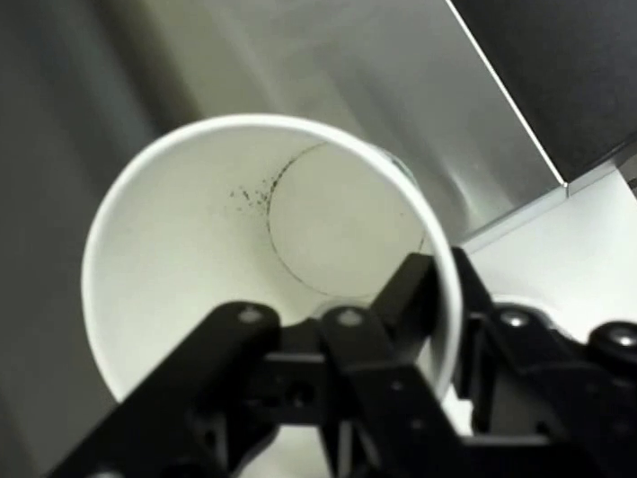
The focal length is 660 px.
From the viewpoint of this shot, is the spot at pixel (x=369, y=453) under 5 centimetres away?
no
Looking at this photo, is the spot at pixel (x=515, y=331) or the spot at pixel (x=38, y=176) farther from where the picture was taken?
the spot at pixel (x=38, y=176)
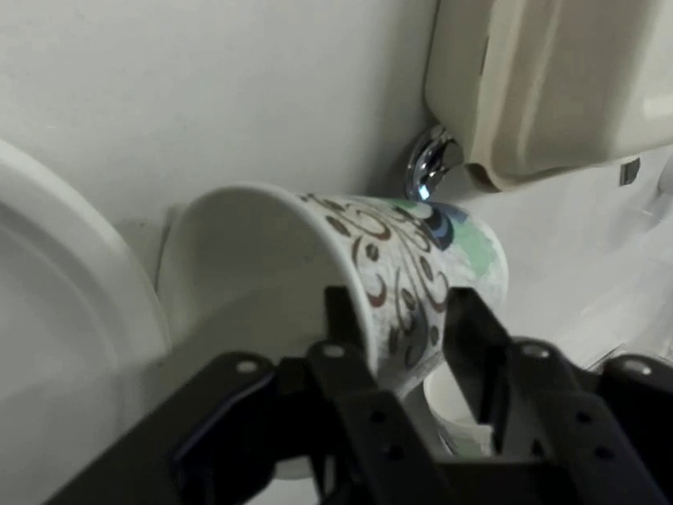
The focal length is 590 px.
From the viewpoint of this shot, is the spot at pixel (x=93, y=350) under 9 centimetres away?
no
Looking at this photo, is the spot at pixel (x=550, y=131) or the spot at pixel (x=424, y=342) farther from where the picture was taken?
the spot at pixel (x=550, y=131)
